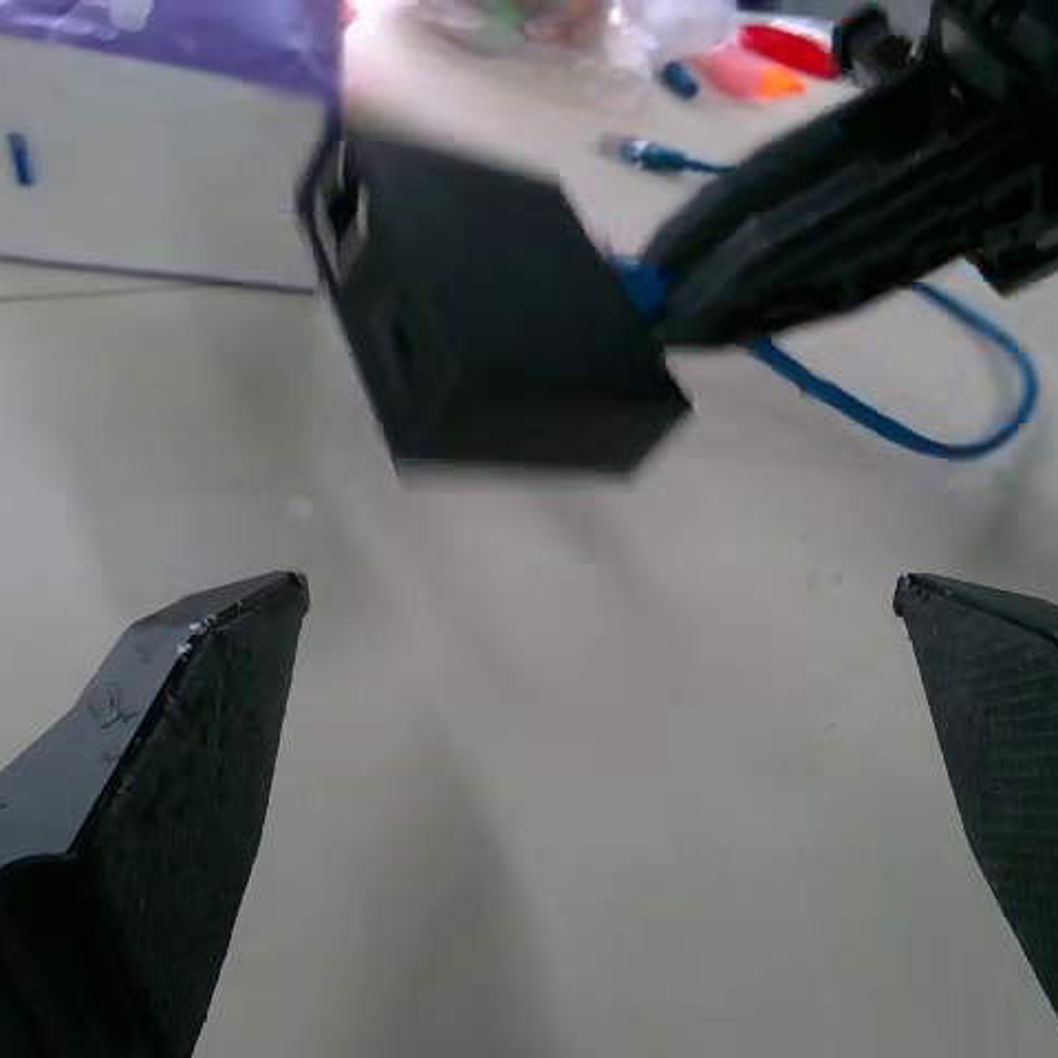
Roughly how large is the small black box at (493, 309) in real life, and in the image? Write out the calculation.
Physical size ≈ 5.8 cm
Endpoints: (431, 149), (555, 467)
Apparent size = √((555 - 431)² + (467 - 149)²) = 341 px
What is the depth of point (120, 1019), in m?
0.06
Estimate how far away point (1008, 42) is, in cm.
13.8
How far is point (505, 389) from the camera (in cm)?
12.2
